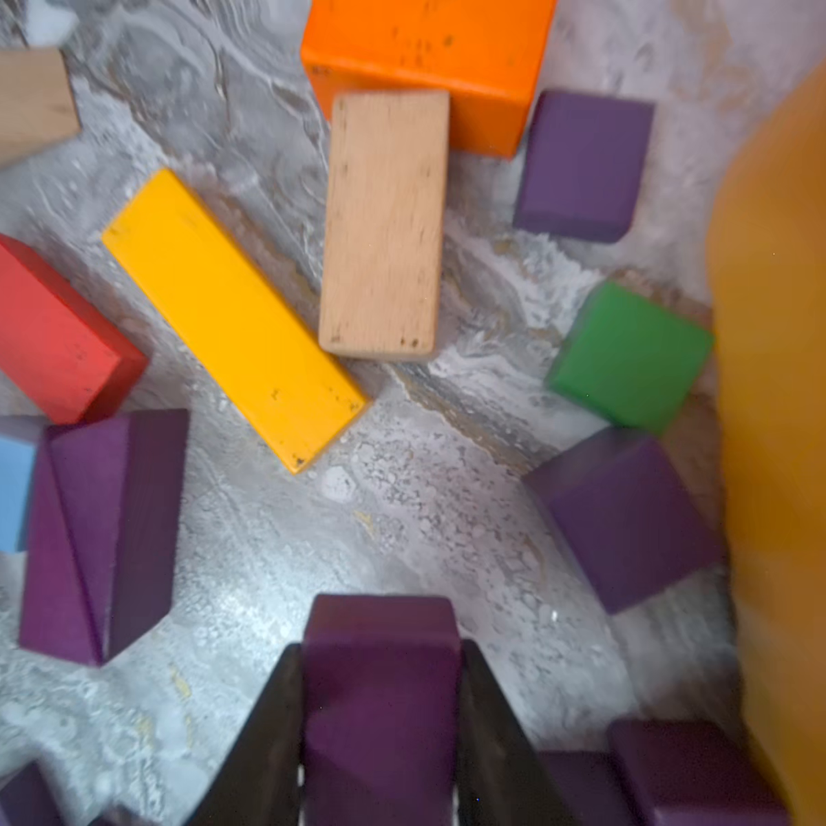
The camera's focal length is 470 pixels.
[request] Moving the purple brick at [623, 517] toward the orange block at [467, 47]: is that a move to the left or to the right in this view? Answer in JSON.
[reply] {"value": "left"}
[request] Does the purple cube at [586, 153] span less than 3 in in width? Answer in JSON.
[reply] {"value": true}
[request] In the image, going from the purple cube at [586, 153] to the purple brick at [623, 517], is the direction up or down? Answer in JSON.
[reply] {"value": "down"}
[request] Which direction in the image, down or up, should the purple brick at [623, 517] be moved toward the orange block at [467, 47]? Answer in JSON.
[reply] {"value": "up"}
